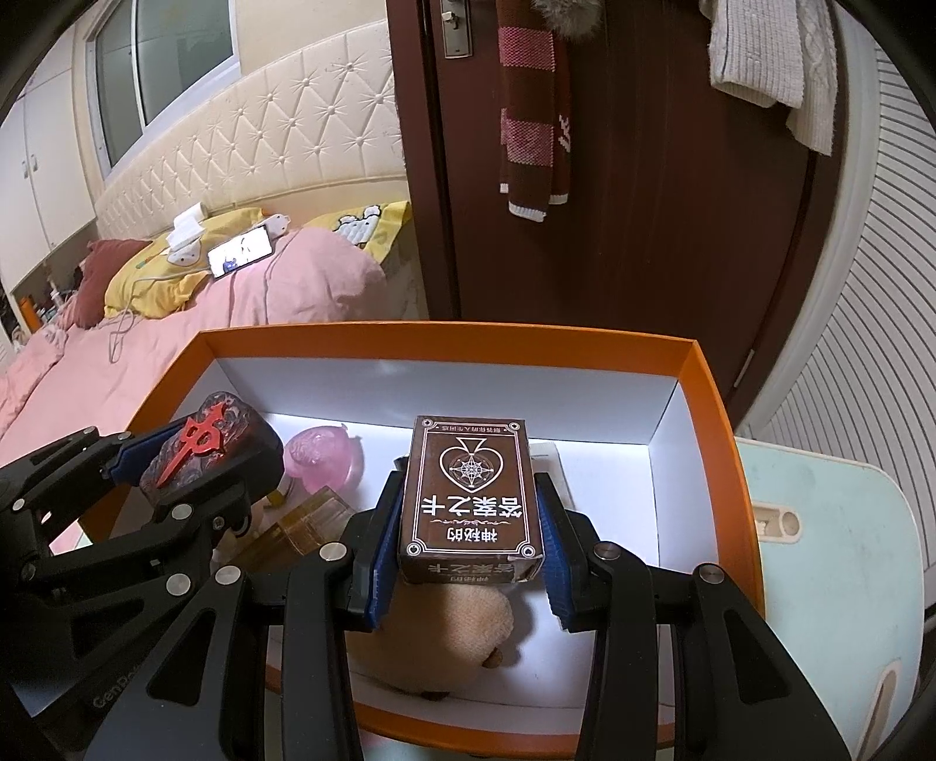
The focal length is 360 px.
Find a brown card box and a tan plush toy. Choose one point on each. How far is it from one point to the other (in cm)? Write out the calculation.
Brown card box: pixel (471, 504), depth ≈ 10.1 cm
Tan plush toy: pixel (445, 638), depth ≈ 8.6 cm
Difference in the image plane ≈ 3.9 cm
Depth difference = 10.1 − 8.6 = 1.5 cm
Total distance = √(difference in the image plane² + depth difference²) = √(3.9² + 1.5²) = 4.2 cm
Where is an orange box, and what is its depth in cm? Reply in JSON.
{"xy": [720, 445], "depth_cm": 8.9}
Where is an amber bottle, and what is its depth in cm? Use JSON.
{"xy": [299, 524], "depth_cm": 13.1}
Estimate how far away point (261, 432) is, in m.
0.115
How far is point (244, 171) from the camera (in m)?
0.646
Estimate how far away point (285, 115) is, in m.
0.525
